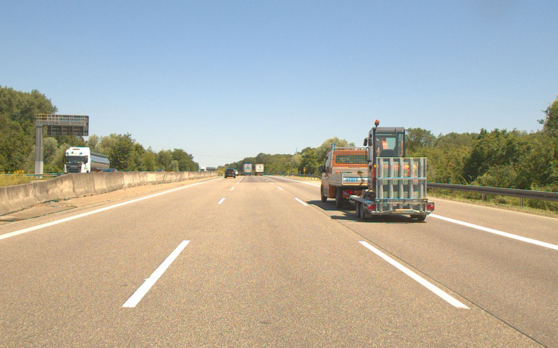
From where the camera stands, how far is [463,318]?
19.7ft

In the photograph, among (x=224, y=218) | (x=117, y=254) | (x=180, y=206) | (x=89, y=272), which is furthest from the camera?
(x=180, y=206)

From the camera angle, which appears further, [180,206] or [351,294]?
[180,206]

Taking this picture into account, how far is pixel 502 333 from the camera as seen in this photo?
18.0ft

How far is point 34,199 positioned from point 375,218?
1306 centimetres

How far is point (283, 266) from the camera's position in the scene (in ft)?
29.4

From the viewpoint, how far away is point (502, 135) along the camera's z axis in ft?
121

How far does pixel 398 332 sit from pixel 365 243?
6.47 meters

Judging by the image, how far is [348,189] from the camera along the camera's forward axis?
21.2 meters

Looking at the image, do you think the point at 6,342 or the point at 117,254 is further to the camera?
the point at 117,254

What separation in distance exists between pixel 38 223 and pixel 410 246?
965cm

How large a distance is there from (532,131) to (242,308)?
2893 centimetres

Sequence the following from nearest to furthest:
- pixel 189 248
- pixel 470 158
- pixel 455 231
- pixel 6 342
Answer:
1. pixel 6 342
2. pixel 189 248
3. pixel 455 231
4. pixel 470 158

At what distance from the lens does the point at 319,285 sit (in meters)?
7.54

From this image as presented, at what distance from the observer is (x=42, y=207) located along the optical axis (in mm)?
20410

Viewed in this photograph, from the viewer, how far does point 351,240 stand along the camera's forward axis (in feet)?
40.1

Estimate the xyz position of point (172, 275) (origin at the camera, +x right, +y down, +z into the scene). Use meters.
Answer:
(-1.51, 1.37, 8.09)

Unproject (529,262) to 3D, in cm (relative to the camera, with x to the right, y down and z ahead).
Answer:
(418, 141, 970)

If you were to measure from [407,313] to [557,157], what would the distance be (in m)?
26.2

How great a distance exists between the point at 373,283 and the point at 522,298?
6.04 feet

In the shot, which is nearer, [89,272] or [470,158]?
[89,272]

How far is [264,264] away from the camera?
9187 mm

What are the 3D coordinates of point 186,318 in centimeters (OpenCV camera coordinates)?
(-93, 139, 576)
